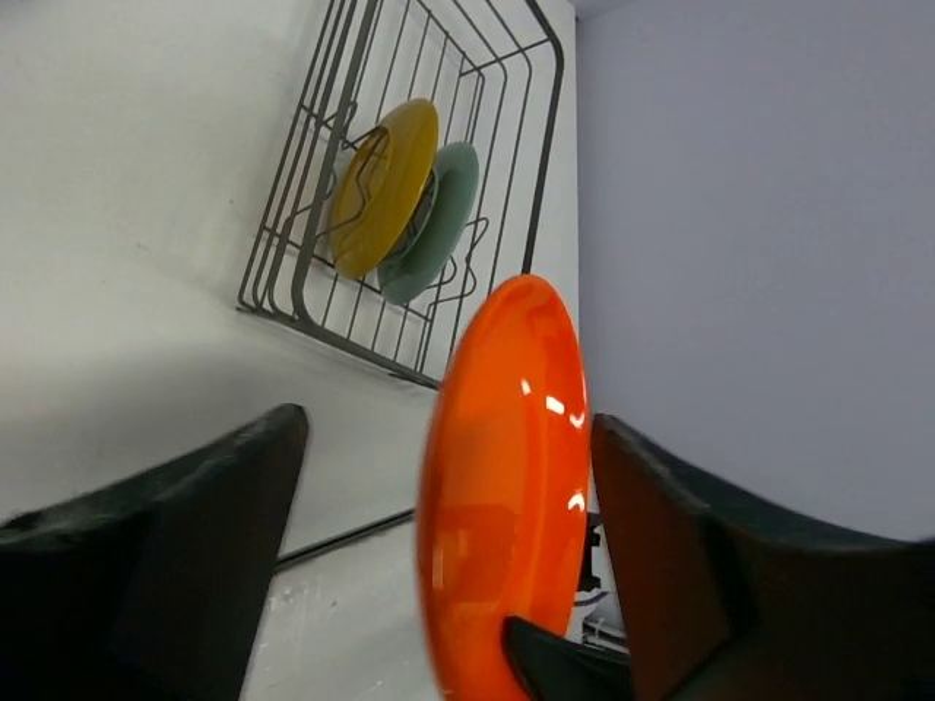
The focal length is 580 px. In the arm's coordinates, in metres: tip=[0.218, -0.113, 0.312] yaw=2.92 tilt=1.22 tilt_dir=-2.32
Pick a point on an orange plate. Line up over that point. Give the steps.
Orange plate: pixel (501, 511)
Going straight down, the gripper lands at: (30, 401)
Gap right in the image ≈ 0.062 m
Gap up in the image ≈ -0.036 m
Image right, in the arm's axes = (cos(yaw), sin(yaw)) = (cos(2.92), sin(2.92)) = (-0.976, 0.220)
Image up, in the arm's axes = (-sin(yaw), cos(yaw)) = (-0.220, -0.976)
Move = gap right × image right + gap up × image up = 0.062 × (-0.976, 0.220) + (-0.036) × (-0.220, -0.976) = (-0.053, 0.049) m
New position = tip + move = (0.218, -0.113) + (-0.053, 0.049) = (0.165, -0.064) m
Distance to move = √((-0.053)² + 0.049²) = 0.072 m
Already lined up (within 0.02 m)? 0.072 ≥ 0.02, so no
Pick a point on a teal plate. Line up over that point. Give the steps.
Teal plate: pixel (403, 276)
Going straight down, the gripper lands at: (30, 401)
Gap right in the image ≈ 0.217 m
Gap up in the image ≈ 0.099 m
Image right, in the arm's axes = (cos(yaw), sin(yaw)) = (cos(2.92), sin(2.92)) = (-0.976, 0.220)
Image up, in the arm's axes = (-sin(yaw), cos(yaw)) = (-0.220, -0.976)
Move = gap right × image right + gap up × image up = 0.217 × (-0.976, 0.220) + 0.099 × (-0.220, -0.976) = (-0.234, -0.049) m
New position = tip + move = (0.218, -0.113) + (-0.234, -0.049) = (-0.016, -0.162) m
Distance to move = √((-0.234)² + (-0.049)²) = 0.239 m
Already lined up (within 0.02 m)? 0.239 ≥ 0.02, so no
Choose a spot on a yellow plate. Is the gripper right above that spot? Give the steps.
Yellow plate: pixel (382, 186)
Going straight down, the gripper lands at: (30, 401)
Gap right in the image ≈ 0.168 m
Gap up in the image ≈ 0.153 m
Image right, in the arm's axes = (cos(yaw), sin(yaw)) = (cos(2.92), sin(2.92)) = (-0.976, 0.220)
Image up, in the arm's axes = (-sin(yaw), cos(yaw)) = (-0.220, -0.976)
Move = gap right × image right + gap up × image up = 0.168 × (-0.976, 0.220) + 0.153 × (-0.220, -0.976) = (-0.198, -0.112) m
New position = tip + move = (0.218, -0.113) + (-0.198, -0.112) = (0.020, -0.225) m
Distance to move = √((-0.198)² + (-0.112)²) = 0.227 m
Lined up (within 0.02 m)? 0.227 ≥ 0.02, so no
